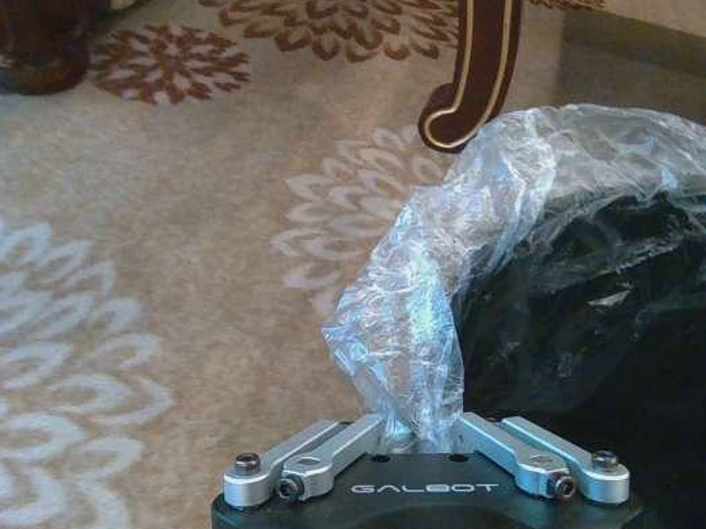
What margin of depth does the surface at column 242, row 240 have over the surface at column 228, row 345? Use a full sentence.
The offset in depth of the surface at column 242, row 240 relative to the surface at column 228, row 345 is 0.087 m.
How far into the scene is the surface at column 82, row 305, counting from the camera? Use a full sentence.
The camera is separated from the surface at column 82, row 305 by 0.496 m.
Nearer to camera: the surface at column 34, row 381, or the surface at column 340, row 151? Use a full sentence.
Between the surface at column 34, row 381 and the surface at column 340, row 151, the one closer to the camera is the surface at column 34, row 381.
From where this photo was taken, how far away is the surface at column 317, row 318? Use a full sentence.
The depth at the surface at column 317, row 318 is 0.511 m.
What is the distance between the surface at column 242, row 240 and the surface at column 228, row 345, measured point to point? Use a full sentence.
In the real scene, the surface at column 242, row 240 and the surface at column 228, row 345 are separated by 0.130 m, point to point.
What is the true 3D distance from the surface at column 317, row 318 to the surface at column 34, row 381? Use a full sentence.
The direct distance between the surface at column 317, row 318 and the surface at column 34, row 381 works out to 0.239 m.
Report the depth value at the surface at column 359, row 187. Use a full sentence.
The depth at the surface at column 359, row 187 is 0.646 m.
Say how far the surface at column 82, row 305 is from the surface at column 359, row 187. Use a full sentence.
The distance of the surface at column 82, row 305 from the surface at column 359, row 187 is about 0.322 m.
